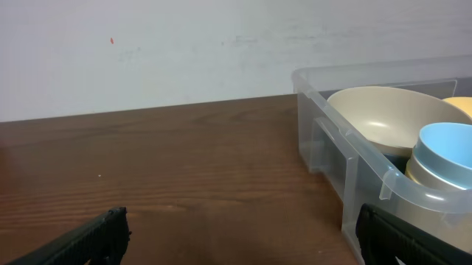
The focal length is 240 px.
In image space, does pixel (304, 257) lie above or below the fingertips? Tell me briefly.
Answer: Pixel (304, 257) appears below the fingertips in the 2D image.
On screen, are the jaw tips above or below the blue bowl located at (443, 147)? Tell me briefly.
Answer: In the 2D image, the jaw tips are below the blue bowl located at (443, 147).
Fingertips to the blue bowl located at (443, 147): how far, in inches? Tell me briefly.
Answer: roughly 9 inches
